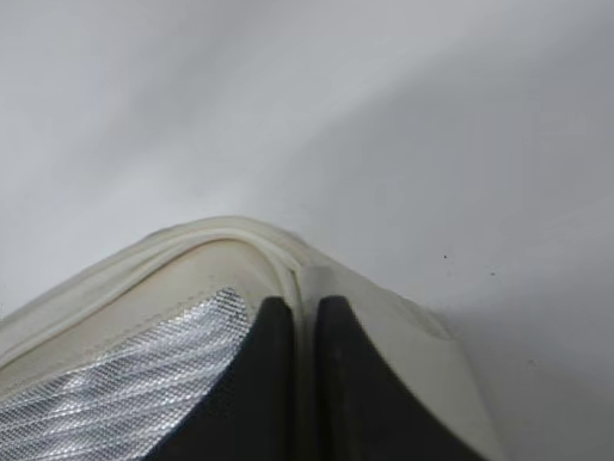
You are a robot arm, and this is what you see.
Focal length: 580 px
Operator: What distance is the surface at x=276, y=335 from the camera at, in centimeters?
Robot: ~10.0 centimeters
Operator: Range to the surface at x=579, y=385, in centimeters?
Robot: ~18.9 centimeters
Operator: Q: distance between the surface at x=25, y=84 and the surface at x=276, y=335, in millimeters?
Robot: ~364 millimeters
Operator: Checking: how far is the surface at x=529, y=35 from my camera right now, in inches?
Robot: ~8.9 inches
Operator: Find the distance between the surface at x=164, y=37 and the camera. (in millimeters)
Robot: ~336 millimeters
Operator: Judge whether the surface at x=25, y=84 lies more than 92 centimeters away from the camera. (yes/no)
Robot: No
